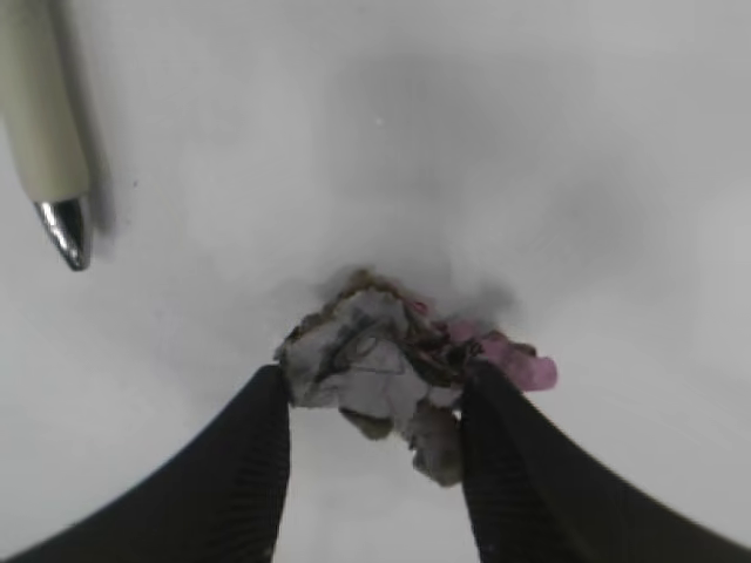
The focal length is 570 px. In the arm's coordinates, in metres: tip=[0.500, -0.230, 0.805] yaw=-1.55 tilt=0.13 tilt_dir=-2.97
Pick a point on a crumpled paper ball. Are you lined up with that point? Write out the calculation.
Crumpled paper ball: at (376, 351)
Where the gripper would land: (372, 379)
Offset right in the picture ≈ 0.000 m
Offset up in the picture ≈ 0.012 m
Picture right, in the arm's axes = (cos(yaw), sin(yaw)) = (cos(-1.55), sin(-1.55)) = (0.021, -1.000)
Picture up, in the arm's axes = (-sin(yaw), cos(yaw)) = (1.000, 0.021)
Move = offset right × picture right + offset up × picture up = 0.000 × (0.021, -1.000) + 0.012 × (1.000, 0.021) = (0.012, 0.000) m
Goal = tip + move = (0.500, -0.230) + (0.012, 0.000) = (0.512, -0.230) m
Length of the move = √(0.012² + 0.000²) = 0.012 m
Lined up (within 0.02 m)? 0.012 < 0.02, so yes
